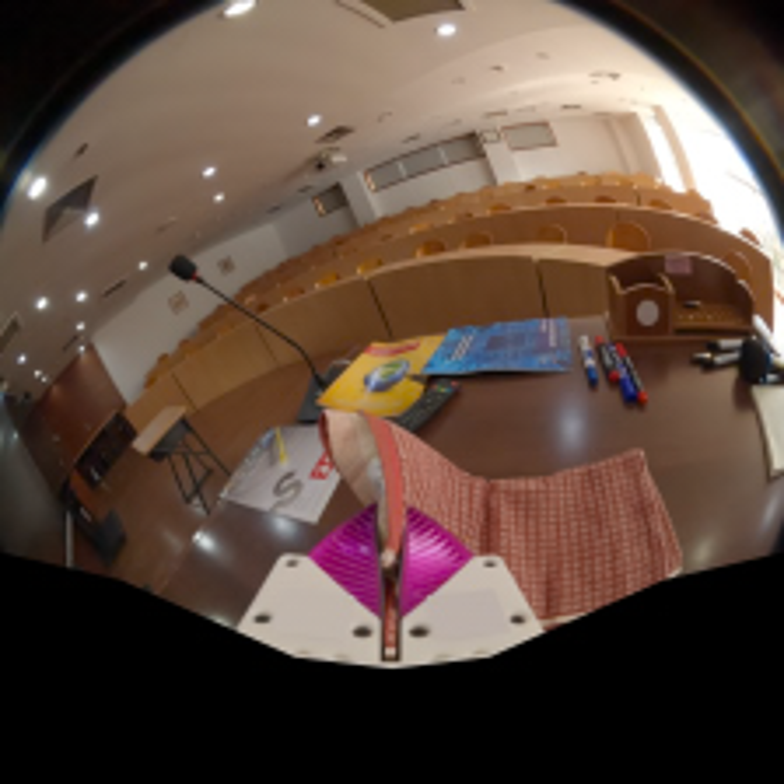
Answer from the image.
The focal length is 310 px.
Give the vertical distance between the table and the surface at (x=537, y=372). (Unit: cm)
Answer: about 0.0 centimeters
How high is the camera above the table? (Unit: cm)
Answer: about 30.3 centimeters
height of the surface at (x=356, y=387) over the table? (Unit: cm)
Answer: about 2.0 centimeters
